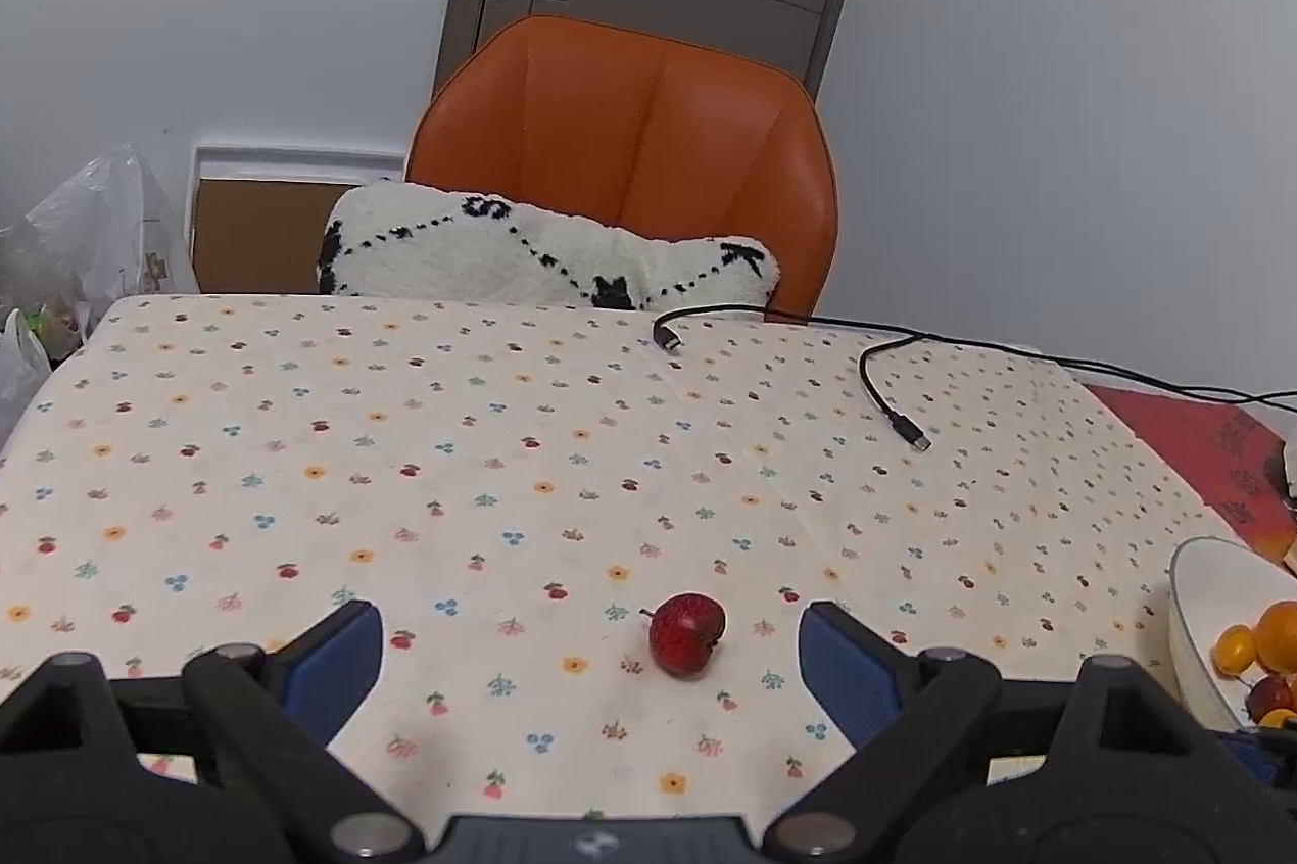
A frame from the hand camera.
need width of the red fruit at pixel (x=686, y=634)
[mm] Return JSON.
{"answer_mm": 22}
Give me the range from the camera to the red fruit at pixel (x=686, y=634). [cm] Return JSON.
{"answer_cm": 22.3}
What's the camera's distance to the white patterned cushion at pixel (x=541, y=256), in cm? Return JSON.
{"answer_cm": 75.2}
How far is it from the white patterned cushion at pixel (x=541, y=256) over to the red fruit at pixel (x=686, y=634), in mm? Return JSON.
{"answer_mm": 585}
